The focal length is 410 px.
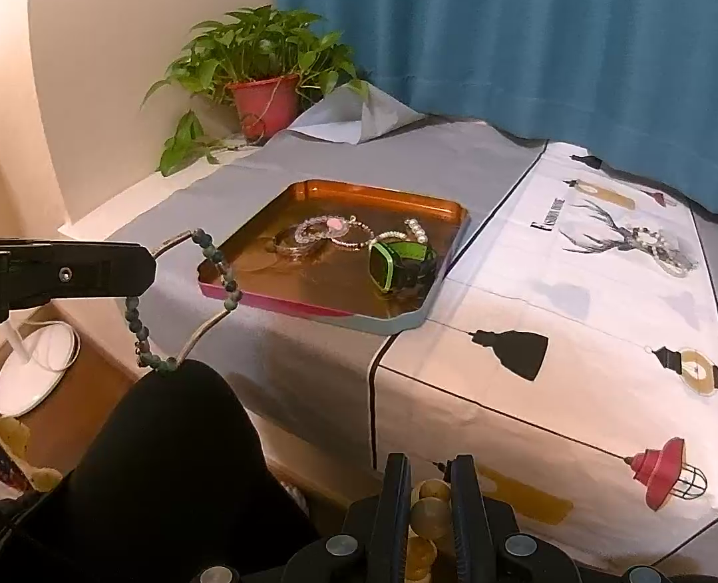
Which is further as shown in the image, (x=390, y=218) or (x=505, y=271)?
(x=390, y=218)

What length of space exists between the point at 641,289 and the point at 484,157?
413 mm

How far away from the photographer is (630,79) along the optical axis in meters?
0.538

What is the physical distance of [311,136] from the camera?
79.1 cm

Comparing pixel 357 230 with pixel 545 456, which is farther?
pixel 357 230

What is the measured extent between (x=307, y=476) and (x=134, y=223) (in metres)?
0.512

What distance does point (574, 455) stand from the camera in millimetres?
250

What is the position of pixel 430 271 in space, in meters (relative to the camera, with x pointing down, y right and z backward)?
(-0.020, 0.068, -0.388)

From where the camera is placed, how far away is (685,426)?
0.242 metres

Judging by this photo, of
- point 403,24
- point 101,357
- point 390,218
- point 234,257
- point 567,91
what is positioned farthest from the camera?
point 101,357

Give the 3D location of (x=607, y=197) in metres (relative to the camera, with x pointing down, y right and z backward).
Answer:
(-0.174, 0.404, -0.585)

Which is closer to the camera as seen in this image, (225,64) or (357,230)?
(357,230)

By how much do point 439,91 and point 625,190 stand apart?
0.431 m

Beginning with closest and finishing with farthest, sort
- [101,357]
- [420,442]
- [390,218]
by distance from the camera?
1. [420,442]
2. [390,218]
3. [101,357]

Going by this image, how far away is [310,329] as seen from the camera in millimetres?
361

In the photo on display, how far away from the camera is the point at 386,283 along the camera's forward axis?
0.378 m

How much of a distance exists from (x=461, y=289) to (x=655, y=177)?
54.0cm

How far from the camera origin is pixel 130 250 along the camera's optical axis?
0.140 meters

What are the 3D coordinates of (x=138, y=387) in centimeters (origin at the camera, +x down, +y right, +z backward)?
(8.0, -21.0, -33.8)

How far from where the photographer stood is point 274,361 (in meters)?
0.388

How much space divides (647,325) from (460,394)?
0.733 feet

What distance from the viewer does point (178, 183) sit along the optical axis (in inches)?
27.74

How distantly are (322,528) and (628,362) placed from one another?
0.620m
